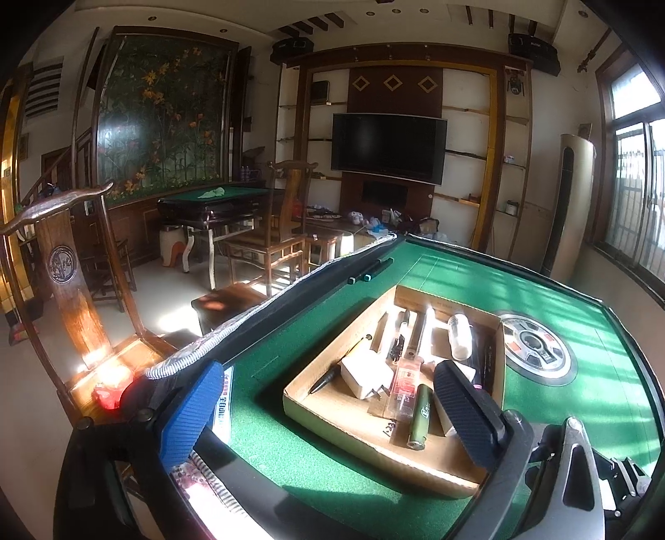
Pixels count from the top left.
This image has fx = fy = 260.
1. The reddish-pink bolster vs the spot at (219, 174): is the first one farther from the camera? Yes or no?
I don't see any reddish-pink bolster in this image.
2. Looking at this photo, what's the depth of the green lighter? Measure in mm. Roughly is fine. Reply in plain English.
Close to 222 millimetres.
3. Give the pixel coordinates of a round control panel.
(535, 349)
4. Which of these two is further from the camera: the spot at (295, 389), the spot at (231, 248)? Reply in plain English.
The spot at (231, 248) is farther.
